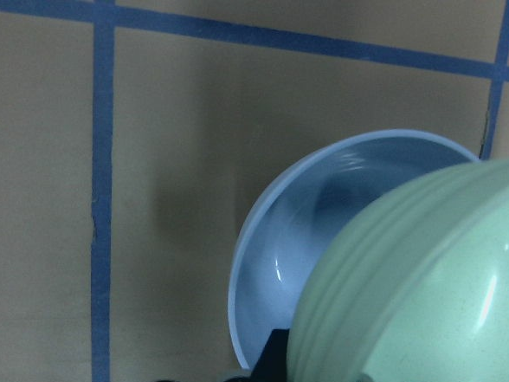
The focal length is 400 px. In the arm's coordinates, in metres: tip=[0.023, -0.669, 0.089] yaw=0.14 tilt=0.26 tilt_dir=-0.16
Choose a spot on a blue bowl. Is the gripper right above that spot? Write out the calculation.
Blue bowl: pixel (285, 260)
Spot straight below the gripper: (256, 295)
Error right in the picture ≈ 0.020 m
Error up in the picture ≈ 0.013 m
Picture right, in the arm's axes = (cos(yaw), sin(yaw)) = (cos(0.14), sin(0.14)) = (0.990, 0.140)
Picture up, in the arm's axes = (-sin(yaw), cos(yaw)) = (-0.140, 0.990)
Move = error right * picture right + error up * picture up = 0.020 * (0.990, 0.140) + 0.013 * (-0.140, 0.990) = (0.018, 0.016) m
Goal = tip + move = (0.023, -0.669) + (0.018, 0.016) = (0.041, -0.653) m
Distance to move = sqrt(0.018^2 + 0.016^2) = 0.024 m
Lined up (within 0.02 m)? 0.024 >= 0.02, so no
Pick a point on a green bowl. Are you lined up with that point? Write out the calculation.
Green bowl: pixel (430, 295)
Spot straight below the gripper: (256, 295)
Error right in the picture ≈ 0.063 m
Error up in the picture ≈ 0.016 m
Picture right, in the arm's axes = (cos(yaw), sin(yaw)) = (cos(0.14), sin(0.14)) = (0.990, 0.140)
Picture up, in the arm's axes = (-sin(yaw), cos(yaw)) = (-0.140, 0.990)
Move = error right * picture right + error up * picture up = 0.063 * (0.990, 0.140) + 0.016 * (-0.140, 0.990) = (0.060, 0.025) m
Goal = tip + move = (0.023, -0.669) + (0.060, 0.025) = (0.083, -0.644) m
Distance to move = sqrt(0.060^2 + 0.025^2) = 0.065 m
Lined up (within 0.02 m)? 0.065 >= 0.02, so no
